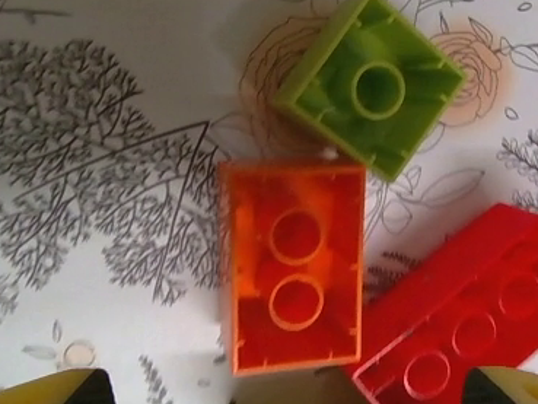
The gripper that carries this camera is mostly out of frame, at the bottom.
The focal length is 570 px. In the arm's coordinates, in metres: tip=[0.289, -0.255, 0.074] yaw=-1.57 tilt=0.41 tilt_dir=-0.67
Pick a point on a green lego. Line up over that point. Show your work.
Green lego: at (371, 86)
Where the gripper would land: (243, 312)
Gap right in the picture ≈ 0.033 m
Gap up in the picture ≈ 0.051 m
Picture right, in the arm's axes = (cos(yaw), sin(yaw)) = (cos(-1.57), sin(-1.57)) = (0.001, -1.000)
Picture up, in the arm's axes = (-sin(yaw), cos(yaw)) = (1.000, 0.001)
Move = gap right × picture right + gap up × picture up = 0.033 × (0.001, -1.000) + 0.051 × (1.000, 0.001) = (0.051, -0.033) m
Goal = tip + move = (0.289, -0.255) + (0.051, -0.033) = (0.340, -0.288) m
Distance to move = √(0.051² + (-0.033)²) = 0.061 m
Lined up before the move (within 0.02 m)? 0.061 ≥ 0.02, so no
